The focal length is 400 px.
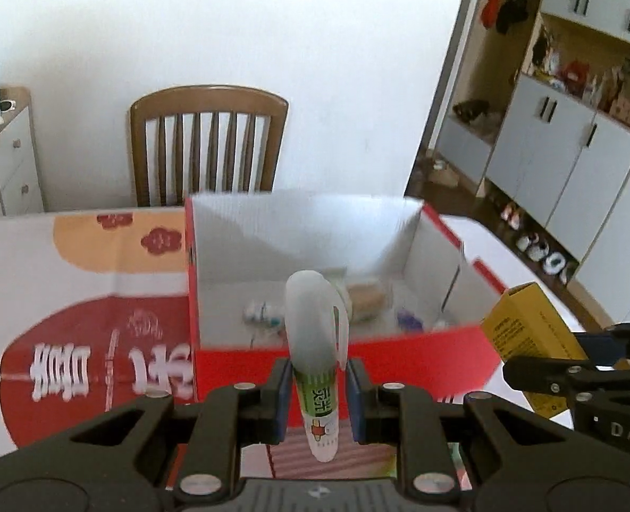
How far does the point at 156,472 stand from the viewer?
7.2 centimetres

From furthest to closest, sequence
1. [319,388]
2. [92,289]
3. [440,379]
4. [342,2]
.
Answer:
[342,2]
[92,289]
[440,379]
[319,388]

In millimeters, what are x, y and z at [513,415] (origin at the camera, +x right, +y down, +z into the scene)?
(47, 37, 80)

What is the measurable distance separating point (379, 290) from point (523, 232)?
2.299m

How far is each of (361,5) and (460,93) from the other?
2.167 m

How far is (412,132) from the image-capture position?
1337mm

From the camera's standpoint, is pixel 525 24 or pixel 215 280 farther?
pixel 525 24

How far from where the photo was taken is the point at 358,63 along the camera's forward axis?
1123mm

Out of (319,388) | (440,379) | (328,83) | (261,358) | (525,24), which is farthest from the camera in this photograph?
(525,24)

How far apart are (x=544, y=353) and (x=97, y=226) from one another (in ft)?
1.694

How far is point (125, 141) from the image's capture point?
1.053 metres

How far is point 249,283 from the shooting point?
0.456 meters

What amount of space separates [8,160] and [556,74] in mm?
2895

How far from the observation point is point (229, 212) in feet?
1.341

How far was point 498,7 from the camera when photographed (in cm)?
237.6

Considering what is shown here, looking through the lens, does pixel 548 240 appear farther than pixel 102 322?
Yes

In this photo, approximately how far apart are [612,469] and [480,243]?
2.078 ft

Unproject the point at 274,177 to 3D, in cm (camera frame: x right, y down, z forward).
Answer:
(-13.3, -26.0, 129.9)

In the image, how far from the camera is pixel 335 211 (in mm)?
448

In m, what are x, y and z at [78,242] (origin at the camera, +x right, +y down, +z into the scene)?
(-0.306, -0.021, 0.452)

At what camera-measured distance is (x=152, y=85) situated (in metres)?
0.983

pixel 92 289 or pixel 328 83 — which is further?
pixel 328 83

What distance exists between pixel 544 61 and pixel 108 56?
8.177 feet
